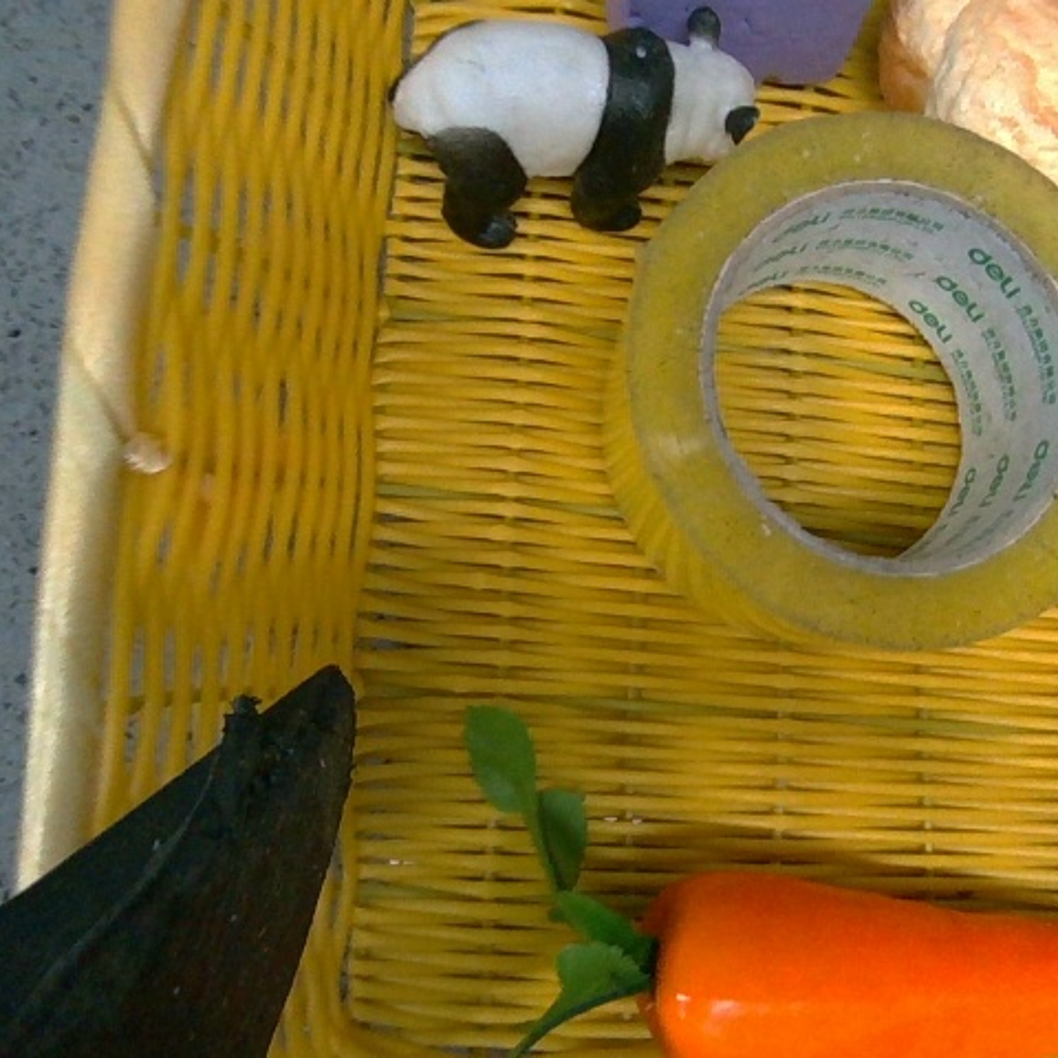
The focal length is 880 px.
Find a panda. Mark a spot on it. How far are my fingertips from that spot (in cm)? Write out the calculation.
Where the fingertips would meet: pixel (720, 702), depth: about 10.2 cm
Panda: pixel (512, 100), depth: about 17.9 cm
Forward = object depth - fingertip depth = 17.9 - 10.2 = 7.7 cm
Right of the fingertips: about -3.5 cm
Down from the fingertips: about -10.9 cm
Distance = sqrt(forward^2 + right^2 + down^2) = sqrt(7.7^2 + (-3.5)^2 + (-10.9)^2) = 13.8 cm
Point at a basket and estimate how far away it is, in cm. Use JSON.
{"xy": [331, 452], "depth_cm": 19.0}
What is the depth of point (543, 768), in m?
0.199
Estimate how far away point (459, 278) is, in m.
0.213
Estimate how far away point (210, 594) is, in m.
0.158
